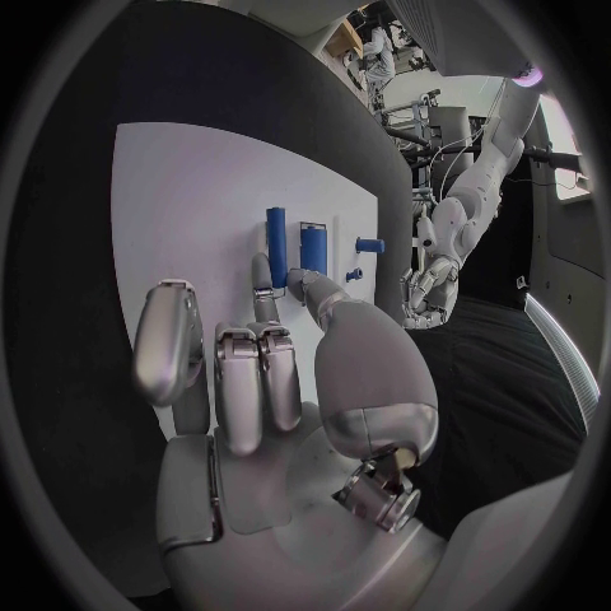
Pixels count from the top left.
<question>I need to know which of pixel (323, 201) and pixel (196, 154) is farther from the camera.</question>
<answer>pixel (323, 201)</answer>
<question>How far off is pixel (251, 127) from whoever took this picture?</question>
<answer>12.6 centimeters</answer>
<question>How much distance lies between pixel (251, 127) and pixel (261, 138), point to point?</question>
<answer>1.3 centimeters</answer>
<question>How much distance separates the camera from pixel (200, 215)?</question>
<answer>11.4 centimeters</answer>
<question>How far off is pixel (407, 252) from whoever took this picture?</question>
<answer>55.9 centimeters</answer>
